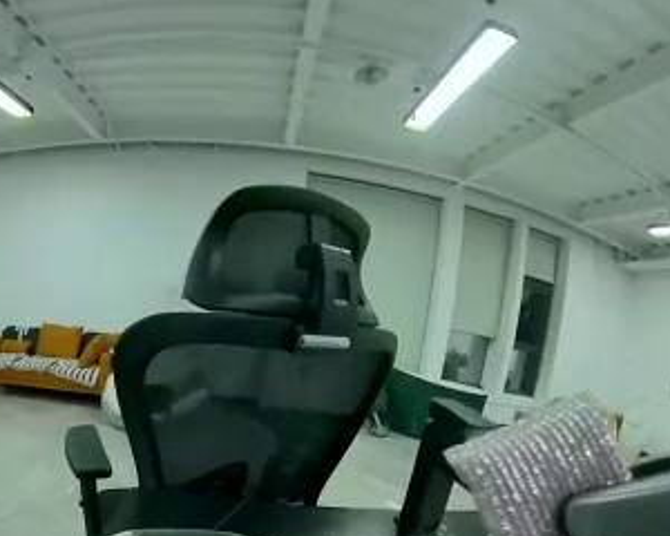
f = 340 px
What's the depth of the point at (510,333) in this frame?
4.1 metres
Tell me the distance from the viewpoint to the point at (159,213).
3.3 metres
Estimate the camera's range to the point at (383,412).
3.3 metres
